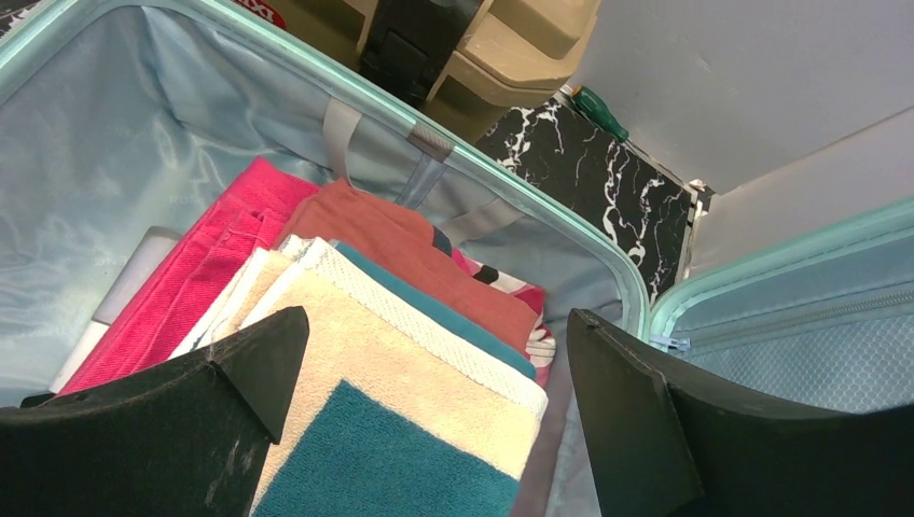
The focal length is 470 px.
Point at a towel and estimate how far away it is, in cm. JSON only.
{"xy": [344, 218], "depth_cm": 29.0}
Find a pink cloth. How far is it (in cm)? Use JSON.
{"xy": [239, 225], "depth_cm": 27.3}
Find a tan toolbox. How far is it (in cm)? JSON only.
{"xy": [518, 49], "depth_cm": 27.7}
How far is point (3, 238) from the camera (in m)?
0.271
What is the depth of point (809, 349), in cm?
27.8
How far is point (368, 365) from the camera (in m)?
0.231
